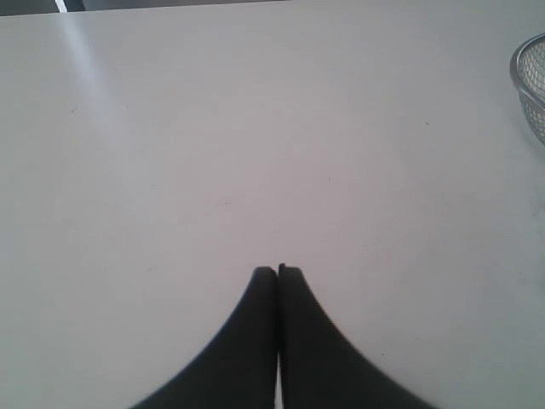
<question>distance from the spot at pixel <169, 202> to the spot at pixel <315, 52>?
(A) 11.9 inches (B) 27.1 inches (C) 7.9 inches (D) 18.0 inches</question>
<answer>A</answer>
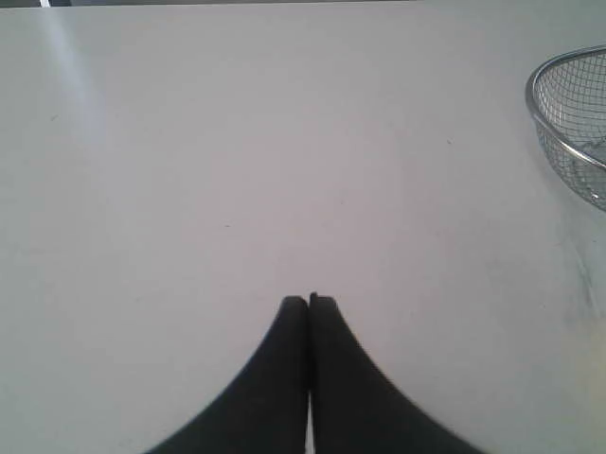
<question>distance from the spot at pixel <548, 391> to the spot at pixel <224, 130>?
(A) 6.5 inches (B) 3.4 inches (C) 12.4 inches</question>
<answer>C</answer>
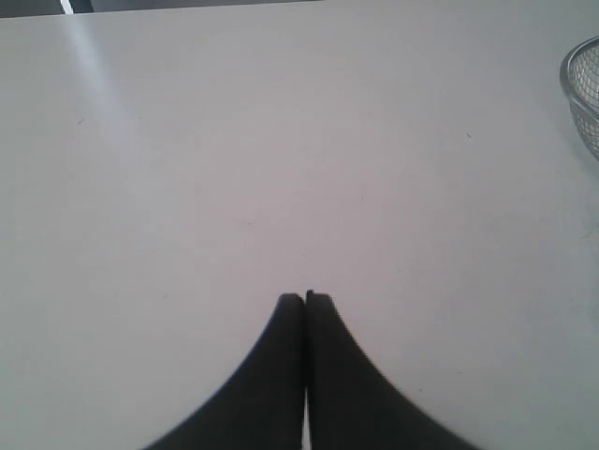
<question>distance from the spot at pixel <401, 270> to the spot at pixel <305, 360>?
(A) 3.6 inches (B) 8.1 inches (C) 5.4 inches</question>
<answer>B</answer>
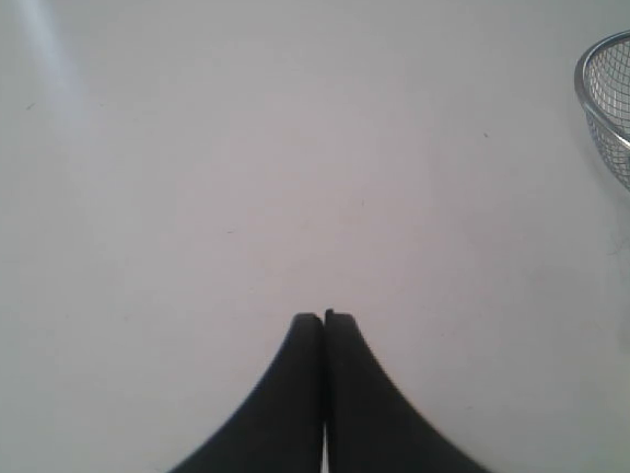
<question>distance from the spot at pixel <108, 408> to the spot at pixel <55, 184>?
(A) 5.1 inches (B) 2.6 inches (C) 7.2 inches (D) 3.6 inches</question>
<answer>C</answer>
